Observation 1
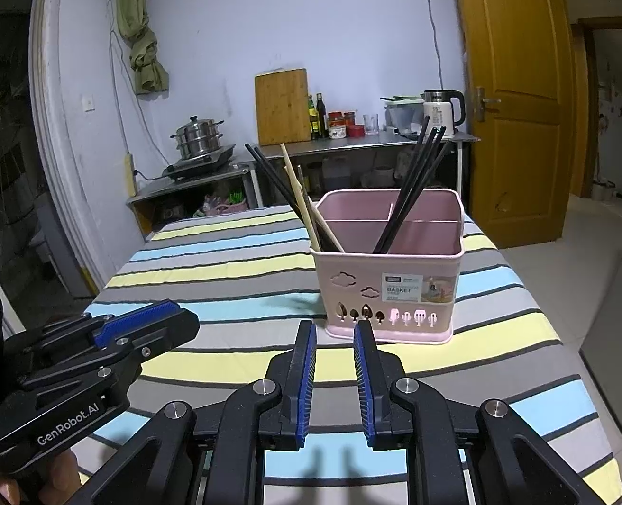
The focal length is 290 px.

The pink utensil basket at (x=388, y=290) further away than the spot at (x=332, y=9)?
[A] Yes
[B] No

[B]

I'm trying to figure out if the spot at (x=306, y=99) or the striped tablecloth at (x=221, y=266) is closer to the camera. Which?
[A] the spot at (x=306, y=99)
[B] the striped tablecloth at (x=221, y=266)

[B]

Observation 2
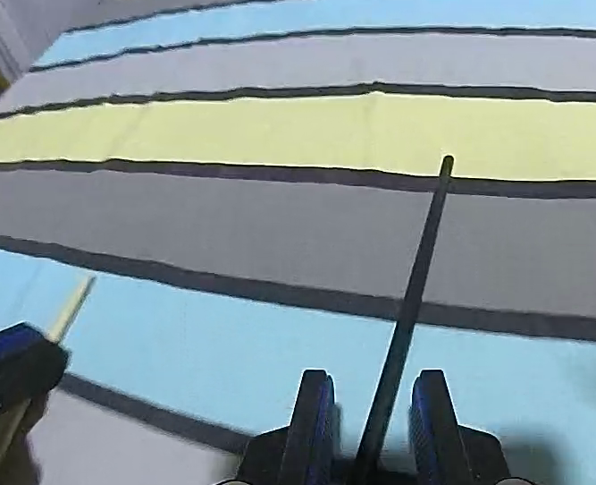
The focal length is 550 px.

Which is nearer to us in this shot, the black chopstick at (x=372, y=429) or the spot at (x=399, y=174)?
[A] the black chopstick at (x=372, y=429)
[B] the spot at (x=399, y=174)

[A]

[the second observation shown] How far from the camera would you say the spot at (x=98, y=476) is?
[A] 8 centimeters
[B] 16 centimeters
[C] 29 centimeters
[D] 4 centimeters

[B]

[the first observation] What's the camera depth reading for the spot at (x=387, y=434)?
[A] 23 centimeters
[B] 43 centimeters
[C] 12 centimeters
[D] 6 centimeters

[D]

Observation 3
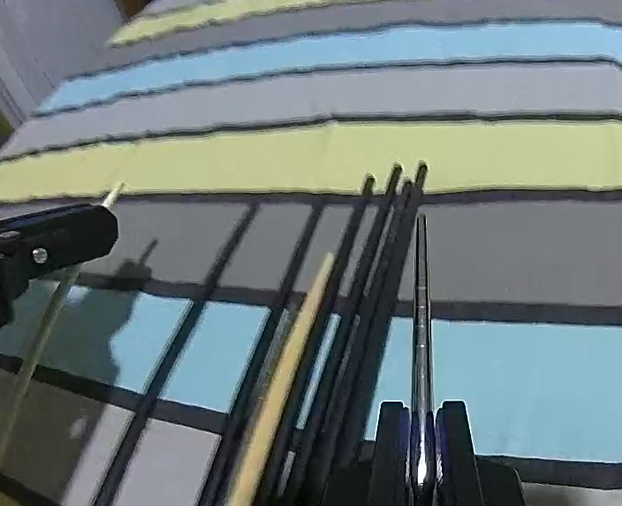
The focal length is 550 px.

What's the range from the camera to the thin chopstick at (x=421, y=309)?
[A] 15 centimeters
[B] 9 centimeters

[A]

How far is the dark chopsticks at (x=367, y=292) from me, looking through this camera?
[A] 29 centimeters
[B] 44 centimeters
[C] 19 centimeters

[C]

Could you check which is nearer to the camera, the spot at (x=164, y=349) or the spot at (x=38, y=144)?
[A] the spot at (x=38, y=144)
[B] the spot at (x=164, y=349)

[B]

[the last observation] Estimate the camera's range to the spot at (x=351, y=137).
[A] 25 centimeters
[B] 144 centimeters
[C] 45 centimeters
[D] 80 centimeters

[A]

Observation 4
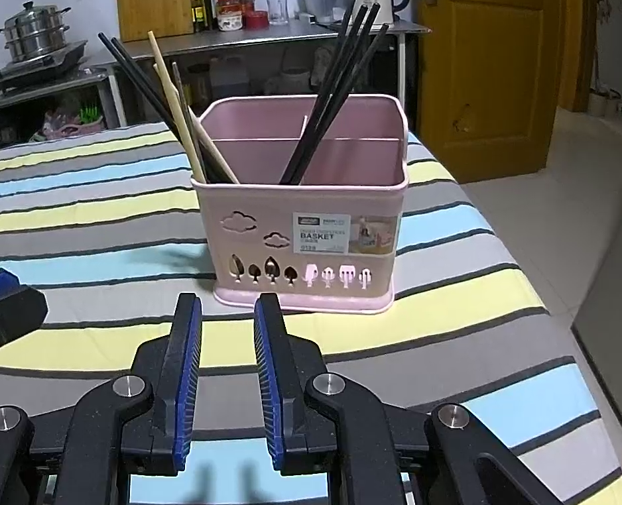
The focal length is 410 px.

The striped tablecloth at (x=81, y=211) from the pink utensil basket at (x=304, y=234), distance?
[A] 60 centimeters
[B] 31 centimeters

[B]

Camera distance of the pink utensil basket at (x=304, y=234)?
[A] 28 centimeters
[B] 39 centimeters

[A]

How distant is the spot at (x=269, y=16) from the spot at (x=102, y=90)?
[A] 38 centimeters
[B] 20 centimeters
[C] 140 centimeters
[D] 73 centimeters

[D]

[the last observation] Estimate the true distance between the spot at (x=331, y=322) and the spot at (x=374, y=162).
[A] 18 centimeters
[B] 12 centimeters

[B]

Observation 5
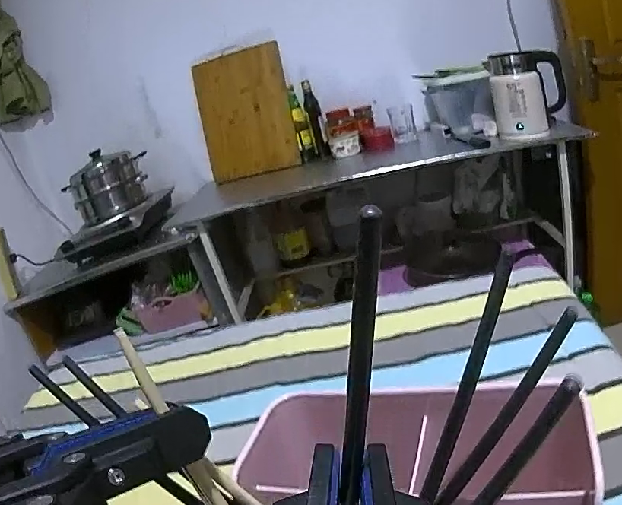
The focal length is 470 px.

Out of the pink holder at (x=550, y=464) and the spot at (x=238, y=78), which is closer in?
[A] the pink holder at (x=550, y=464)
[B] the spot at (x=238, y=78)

[A]

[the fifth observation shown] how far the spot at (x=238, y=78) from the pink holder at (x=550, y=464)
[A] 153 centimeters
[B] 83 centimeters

[A]

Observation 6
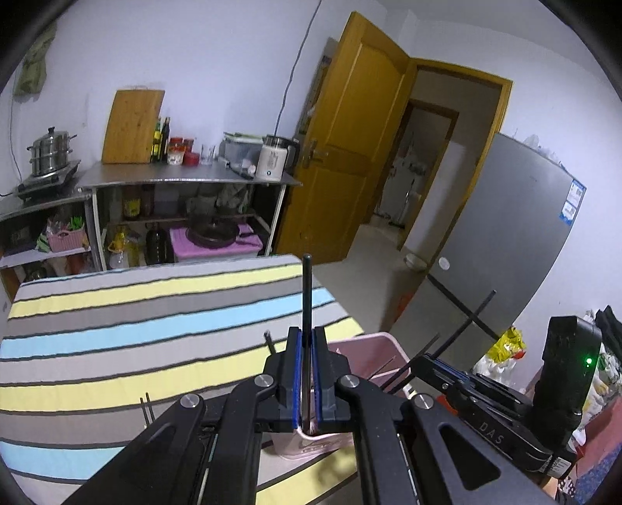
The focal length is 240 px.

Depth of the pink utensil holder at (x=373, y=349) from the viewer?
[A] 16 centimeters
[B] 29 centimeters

[B]

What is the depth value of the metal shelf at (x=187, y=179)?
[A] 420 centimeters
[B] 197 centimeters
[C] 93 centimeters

[C]

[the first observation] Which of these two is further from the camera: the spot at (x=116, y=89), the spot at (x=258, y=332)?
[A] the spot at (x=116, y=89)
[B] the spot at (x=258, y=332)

[A]

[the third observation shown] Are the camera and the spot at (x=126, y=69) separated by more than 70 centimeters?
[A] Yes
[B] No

[B]

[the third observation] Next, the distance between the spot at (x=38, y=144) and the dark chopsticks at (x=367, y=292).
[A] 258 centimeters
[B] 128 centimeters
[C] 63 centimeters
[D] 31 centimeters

[D]

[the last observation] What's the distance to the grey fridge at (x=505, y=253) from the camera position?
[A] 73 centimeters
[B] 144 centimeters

[A]

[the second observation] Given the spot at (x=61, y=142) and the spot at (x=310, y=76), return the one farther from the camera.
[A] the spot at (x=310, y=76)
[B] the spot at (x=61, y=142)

[B]

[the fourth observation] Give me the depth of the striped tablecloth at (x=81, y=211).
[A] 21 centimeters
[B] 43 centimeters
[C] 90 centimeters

[B]

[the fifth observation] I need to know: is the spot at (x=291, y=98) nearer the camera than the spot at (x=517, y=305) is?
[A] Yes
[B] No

[B]

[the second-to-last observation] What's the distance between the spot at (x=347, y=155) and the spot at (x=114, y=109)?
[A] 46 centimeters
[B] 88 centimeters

[B]

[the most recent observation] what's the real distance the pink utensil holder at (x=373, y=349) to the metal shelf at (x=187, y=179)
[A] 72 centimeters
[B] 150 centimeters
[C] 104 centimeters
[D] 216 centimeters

[C]

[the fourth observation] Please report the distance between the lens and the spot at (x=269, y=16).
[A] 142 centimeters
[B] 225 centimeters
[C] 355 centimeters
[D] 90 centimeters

[A]

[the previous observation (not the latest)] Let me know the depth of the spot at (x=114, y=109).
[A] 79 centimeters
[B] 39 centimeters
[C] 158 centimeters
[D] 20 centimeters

[C]

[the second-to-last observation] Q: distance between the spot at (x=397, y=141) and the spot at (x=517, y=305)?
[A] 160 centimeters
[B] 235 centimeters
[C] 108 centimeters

[C]

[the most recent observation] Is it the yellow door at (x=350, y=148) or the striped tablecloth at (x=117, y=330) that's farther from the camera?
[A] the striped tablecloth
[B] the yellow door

[B]

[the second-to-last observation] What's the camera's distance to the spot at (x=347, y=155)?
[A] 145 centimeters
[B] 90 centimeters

[A]

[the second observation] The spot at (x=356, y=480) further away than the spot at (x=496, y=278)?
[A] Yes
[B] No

[B]

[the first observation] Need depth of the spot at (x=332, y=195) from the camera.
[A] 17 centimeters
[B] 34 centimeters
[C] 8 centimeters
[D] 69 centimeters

[B]

